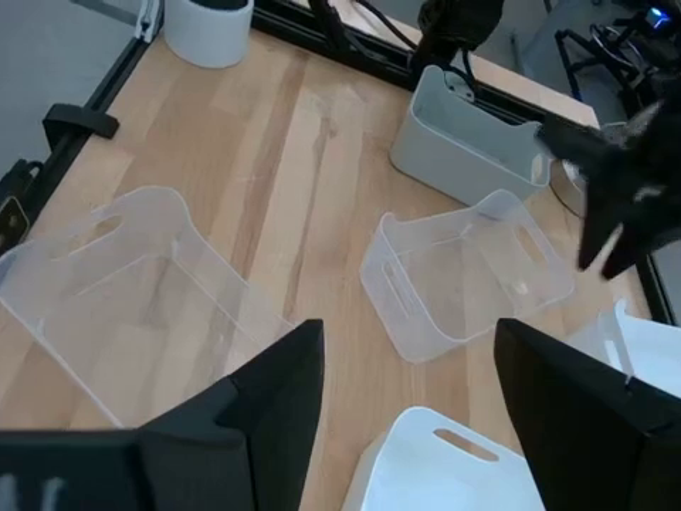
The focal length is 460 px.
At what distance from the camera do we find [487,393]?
0.449m

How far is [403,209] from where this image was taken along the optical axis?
1.808ft

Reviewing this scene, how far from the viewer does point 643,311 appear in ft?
1.943

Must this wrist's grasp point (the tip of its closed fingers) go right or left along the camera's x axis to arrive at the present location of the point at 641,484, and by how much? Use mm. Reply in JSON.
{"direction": "right", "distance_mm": 22}

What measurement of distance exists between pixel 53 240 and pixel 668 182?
41.4 centimetres

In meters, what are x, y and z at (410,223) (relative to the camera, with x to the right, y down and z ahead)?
(0.081, -0.036, 0.522)

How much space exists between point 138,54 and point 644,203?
550 millimetres

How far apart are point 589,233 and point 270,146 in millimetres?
352

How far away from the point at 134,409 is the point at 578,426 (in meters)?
0.350

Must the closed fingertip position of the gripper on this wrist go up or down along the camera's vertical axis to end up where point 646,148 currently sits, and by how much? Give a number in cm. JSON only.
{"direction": "up", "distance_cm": 8.9}

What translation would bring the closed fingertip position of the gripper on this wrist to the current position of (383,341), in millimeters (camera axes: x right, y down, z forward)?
(26, 65, 338)

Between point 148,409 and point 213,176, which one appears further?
point 213,176

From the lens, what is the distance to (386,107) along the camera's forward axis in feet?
2.134

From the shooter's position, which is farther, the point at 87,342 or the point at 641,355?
the point at 641,355

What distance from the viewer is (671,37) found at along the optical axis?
121.88 inches

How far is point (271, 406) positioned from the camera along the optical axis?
6.6 centimetres

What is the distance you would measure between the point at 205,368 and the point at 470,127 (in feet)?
1.551

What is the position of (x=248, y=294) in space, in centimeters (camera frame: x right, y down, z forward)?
(-8.3, 3.6, 42.8)

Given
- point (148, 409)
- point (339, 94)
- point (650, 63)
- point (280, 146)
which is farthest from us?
point (650, 63)

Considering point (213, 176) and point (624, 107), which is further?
point (624, 107)

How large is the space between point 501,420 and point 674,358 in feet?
0.832

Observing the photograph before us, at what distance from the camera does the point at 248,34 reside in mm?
640

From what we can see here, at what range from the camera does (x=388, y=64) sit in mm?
676

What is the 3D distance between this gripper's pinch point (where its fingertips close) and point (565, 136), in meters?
0.245

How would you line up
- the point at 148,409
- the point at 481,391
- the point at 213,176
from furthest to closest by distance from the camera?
1. the point at 213,176
2. the point at 481,391
3. the point at 148,409

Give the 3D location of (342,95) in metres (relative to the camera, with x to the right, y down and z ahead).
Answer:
(0.004, -0.219, 0.632)

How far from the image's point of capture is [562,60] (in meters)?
2.672
